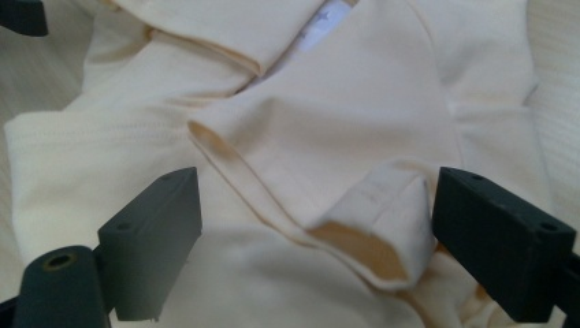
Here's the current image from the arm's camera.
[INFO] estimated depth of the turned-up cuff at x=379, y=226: 4 in
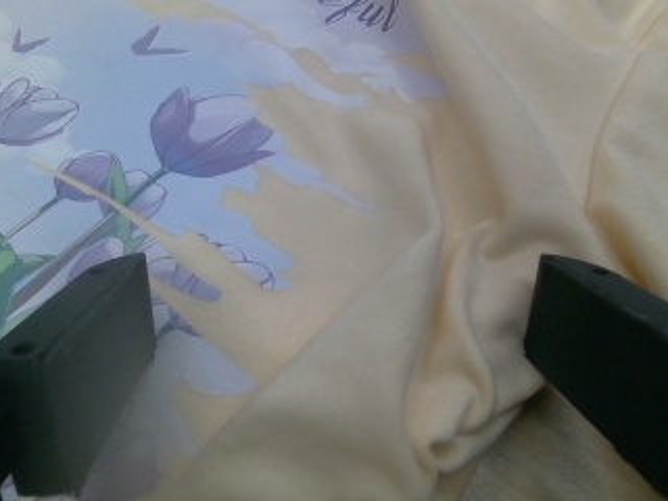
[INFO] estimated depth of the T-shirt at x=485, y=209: 5 in
